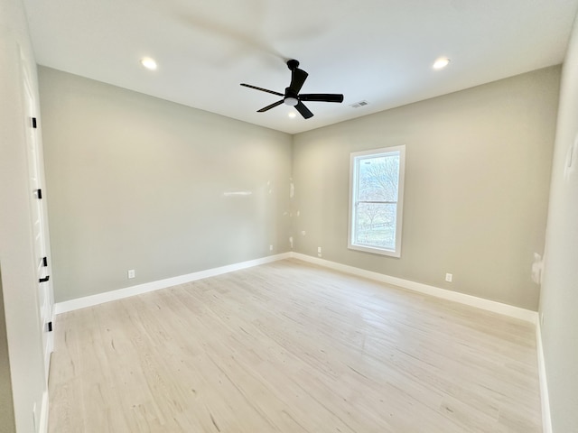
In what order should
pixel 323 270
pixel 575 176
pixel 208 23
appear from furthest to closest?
pixel 323 270
pixel 208 23
pixel 575 176

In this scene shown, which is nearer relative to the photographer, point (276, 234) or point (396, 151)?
point (396, 151)

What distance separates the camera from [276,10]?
1.89m

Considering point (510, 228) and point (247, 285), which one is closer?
point (510, 228)

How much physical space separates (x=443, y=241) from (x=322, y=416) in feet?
9.39

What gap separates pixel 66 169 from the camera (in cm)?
286

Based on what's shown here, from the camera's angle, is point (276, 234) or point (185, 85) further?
point (276, 234)

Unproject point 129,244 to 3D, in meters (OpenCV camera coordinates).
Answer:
(-2.25, 0.40, 3.37)

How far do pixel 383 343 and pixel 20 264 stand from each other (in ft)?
8.97

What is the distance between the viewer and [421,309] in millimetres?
3045

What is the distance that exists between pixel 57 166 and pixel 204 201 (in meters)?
1.85

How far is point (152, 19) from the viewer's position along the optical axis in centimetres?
198

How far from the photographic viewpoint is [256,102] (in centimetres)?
364

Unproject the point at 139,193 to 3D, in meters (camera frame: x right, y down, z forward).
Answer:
(-2.13, -0.33, 3.41)

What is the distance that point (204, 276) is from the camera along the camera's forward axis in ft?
13.6

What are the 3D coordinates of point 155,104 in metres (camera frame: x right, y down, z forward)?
(-1.95, -1.65, 3.50)

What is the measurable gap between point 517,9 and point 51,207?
4832 mm

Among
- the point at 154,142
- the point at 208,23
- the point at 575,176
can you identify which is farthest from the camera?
the point at 154,142

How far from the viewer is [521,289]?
2824 mm

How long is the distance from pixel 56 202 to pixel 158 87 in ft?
6.19

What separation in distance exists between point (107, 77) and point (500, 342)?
5.26m

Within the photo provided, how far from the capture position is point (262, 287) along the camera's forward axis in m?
3.77

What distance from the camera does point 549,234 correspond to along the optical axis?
2338 millimetres
